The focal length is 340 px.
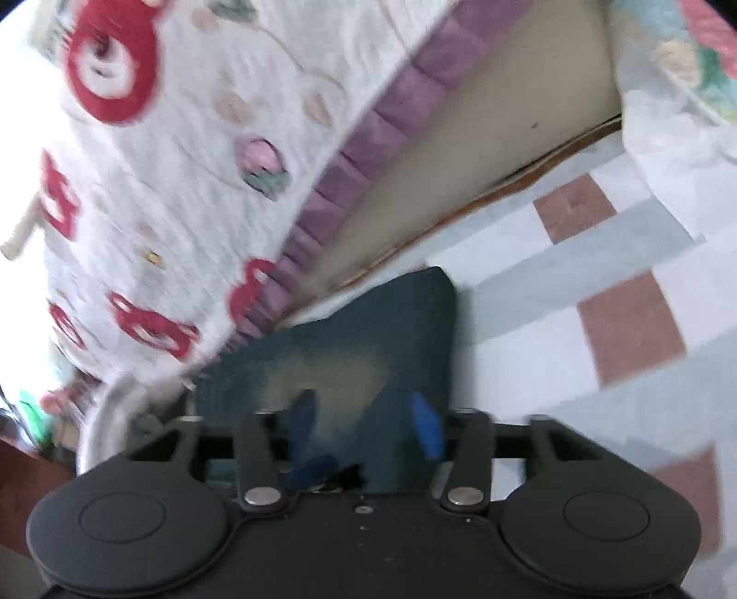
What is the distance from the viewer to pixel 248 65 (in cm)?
25.1

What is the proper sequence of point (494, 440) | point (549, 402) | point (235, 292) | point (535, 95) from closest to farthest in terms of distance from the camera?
point (494, 440) < point (549, 402) < point (535, 95) < point (235, 292)

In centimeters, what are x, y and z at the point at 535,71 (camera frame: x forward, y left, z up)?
(23.7, -16.5, 23.4)

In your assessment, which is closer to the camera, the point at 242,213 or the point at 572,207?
the point at 572,207

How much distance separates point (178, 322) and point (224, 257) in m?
0.262

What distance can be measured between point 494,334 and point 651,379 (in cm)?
13.9

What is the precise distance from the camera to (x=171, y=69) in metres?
0.248

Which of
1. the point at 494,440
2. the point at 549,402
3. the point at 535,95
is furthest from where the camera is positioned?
the point at 535,95

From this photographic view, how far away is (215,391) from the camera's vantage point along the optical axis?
1.660ft

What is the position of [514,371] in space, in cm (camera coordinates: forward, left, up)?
(24.3, -11.6, -4.4)

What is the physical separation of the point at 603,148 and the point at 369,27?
249 millimetres

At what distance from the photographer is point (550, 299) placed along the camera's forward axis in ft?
0.800

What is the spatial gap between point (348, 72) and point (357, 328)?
0.245 metres

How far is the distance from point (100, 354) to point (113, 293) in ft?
1.444

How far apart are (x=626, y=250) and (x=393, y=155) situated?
23.0cm

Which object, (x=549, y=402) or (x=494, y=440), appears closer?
(x=494, y=440)

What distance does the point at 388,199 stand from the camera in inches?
14.98

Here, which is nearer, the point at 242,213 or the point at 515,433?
the point at 515,433

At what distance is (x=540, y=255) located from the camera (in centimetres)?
26.9

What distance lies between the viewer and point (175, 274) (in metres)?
0.515

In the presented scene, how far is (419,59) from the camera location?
22.1 cm

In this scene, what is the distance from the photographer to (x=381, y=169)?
32.6 centimetres

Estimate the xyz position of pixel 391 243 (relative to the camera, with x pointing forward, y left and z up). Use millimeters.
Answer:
(439, -36, 92)
